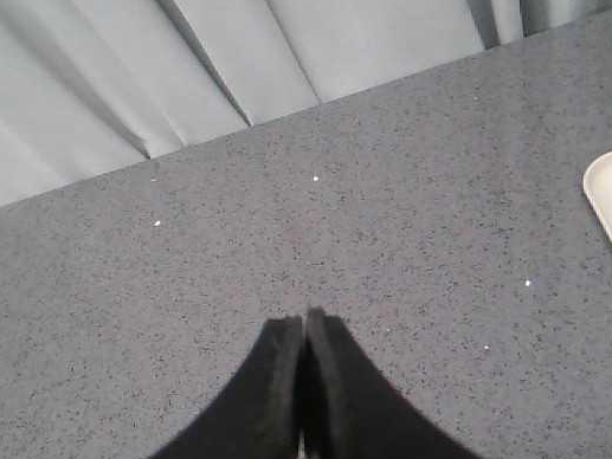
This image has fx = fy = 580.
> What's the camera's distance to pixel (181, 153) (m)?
Roughly 0.713 meters from the viewpoint.
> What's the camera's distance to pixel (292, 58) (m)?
That's 0.632 meters.
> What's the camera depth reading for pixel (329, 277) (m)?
The camera is 0.517 meters from pixel (329, 277).
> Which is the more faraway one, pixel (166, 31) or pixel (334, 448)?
The more distant is pixel (166, 31).
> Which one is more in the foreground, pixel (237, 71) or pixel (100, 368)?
Pixel (100, 368) is nearer.
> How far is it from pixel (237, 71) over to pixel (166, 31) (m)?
0.084 meters
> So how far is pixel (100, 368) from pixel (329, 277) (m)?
About 0.232 meters apart.
